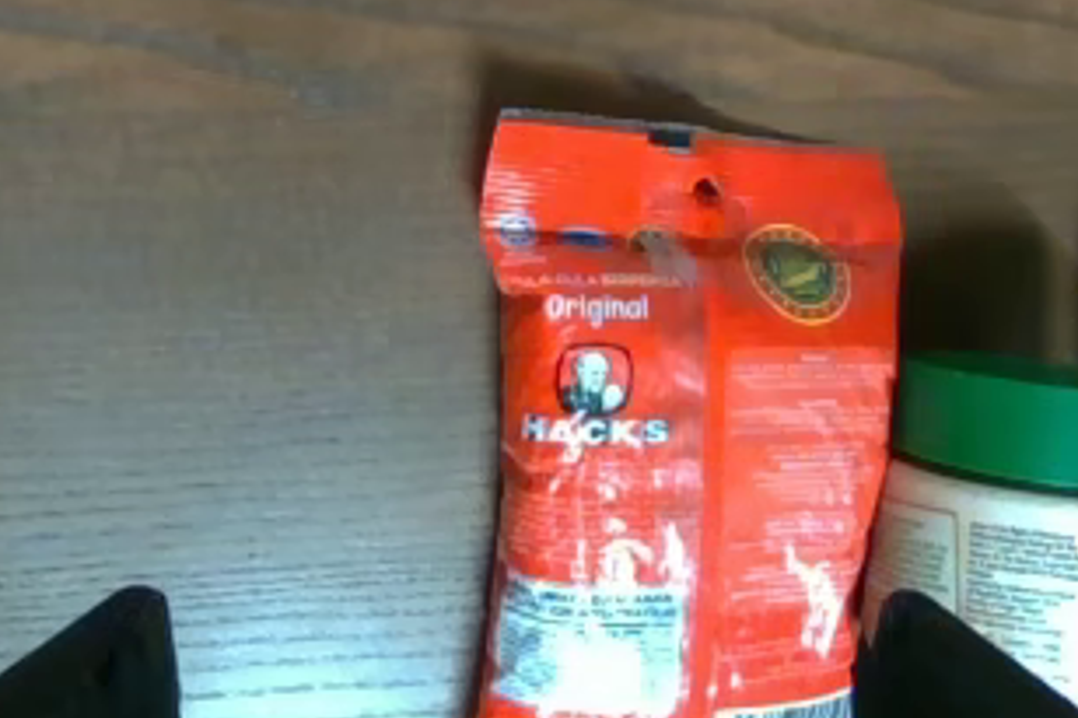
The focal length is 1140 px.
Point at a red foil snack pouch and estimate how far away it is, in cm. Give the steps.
Position in the image: (691, 250)
Edges: (505, 455), (883, 466)
Size in the image = √((883 - 505)² + (466 - 455)²) = 378 px
True size ≈ 9.1 cm
Distance from the camera = focal length · true size / size in the image = 1140 · 9.1 / 378 = 27.4 cm
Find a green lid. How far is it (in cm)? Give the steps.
Position in the image: (1034, 425)
Edges: (1029, 483), (1046, 366)
Size in the image = √((1046 - 1029)² + (483 - 366)²) = 118 px
True size ≈ 2.7 cm
Distance from the camera = focal length · true size / size in the image = 1140 · 2.7 / 118 = 26.1 cm
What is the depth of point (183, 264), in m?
0.26
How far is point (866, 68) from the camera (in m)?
0.30
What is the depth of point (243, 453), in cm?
27.0
